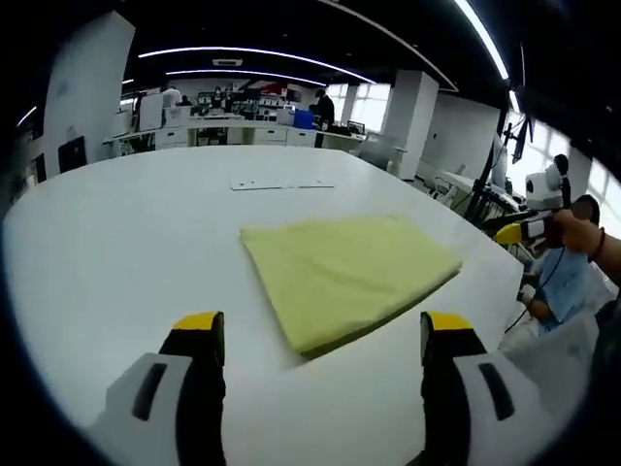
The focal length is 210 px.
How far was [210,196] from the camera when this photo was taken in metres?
0.41

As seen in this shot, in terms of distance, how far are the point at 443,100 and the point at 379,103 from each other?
1886 millimetres

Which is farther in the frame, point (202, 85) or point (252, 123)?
point (202, 85)

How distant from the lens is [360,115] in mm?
5536

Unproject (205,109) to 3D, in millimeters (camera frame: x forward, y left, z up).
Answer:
(3933, 2888, 3006)

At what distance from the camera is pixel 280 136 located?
223.8 centimetres

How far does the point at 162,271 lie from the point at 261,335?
164 mm

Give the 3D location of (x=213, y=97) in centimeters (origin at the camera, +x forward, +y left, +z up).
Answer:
(420.6, 288.8, 357.3)

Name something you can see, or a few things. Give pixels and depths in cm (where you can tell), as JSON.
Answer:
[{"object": "white table", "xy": [107, 243]}, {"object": "folded yellow garment", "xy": [344, 274], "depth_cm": 28.3}, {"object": "thin pale strip", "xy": [281, 184], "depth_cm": 53.7}]

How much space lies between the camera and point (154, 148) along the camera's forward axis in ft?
4.93

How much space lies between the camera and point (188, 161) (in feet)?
1.96

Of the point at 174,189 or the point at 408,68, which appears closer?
the point at 174,189

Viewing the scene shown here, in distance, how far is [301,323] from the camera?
0.665ft

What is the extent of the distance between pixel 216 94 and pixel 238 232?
19.637 feet

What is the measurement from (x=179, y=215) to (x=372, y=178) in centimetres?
69.3

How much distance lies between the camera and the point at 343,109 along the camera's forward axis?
19.564 feet

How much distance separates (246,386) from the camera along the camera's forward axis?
13.2 centimetres

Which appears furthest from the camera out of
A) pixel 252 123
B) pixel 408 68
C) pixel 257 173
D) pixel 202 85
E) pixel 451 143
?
pixel 202 85
